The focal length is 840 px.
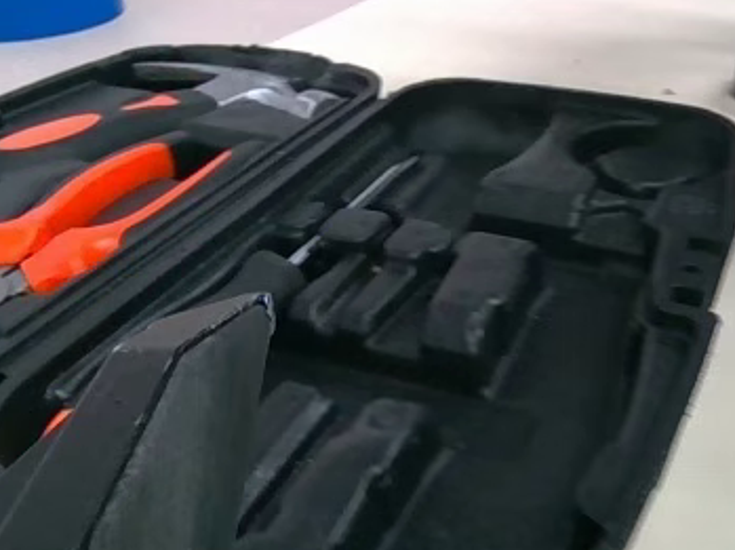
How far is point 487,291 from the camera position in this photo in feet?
0.70

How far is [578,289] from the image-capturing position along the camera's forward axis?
0.778 ft

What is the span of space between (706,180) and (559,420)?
0.12 metres

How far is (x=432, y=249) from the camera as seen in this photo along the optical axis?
0.768 ft

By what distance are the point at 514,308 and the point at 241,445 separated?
135 mm

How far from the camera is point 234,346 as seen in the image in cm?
9.1

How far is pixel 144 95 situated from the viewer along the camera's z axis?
35.3 centimetres

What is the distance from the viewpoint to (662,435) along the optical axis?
0.16 meters

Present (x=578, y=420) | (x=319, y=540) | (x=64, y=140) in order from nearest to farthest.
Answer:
(x=319, y=540), (x=578, y=420), (x=64, y=140)

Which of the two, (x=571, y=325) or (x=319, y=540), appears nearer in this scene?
(x=319, y=540)

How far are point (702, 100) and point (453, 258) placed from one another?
0.688 ft

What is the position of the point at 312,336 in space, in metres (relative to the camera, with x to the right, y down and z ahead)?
(-0.014, 0.016, 0.221)

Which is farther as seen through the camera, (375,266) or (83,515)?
(375,266)

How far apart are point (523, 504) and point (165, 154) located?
187mm

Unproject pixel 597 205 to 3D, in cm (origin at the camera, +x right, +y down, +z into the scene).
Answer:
(7.3, -2.2, 25.8)

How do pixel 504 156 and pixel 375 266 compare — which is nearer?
pixel 375 266

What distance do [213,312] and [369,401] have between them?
0.12 m

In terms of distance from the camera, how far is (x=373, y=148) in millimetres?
301

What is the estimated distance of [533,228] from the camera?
25.4cm

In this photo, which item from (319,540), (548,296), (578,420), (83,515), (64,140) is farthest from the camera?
(64,140)

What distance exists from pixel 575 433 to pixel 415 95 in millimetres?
181

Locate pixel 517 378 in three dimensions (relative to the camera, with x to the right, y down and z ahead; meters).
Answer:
(0.038, 0.026, 0.208)

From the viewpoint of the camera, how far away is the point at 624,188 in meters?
0.27
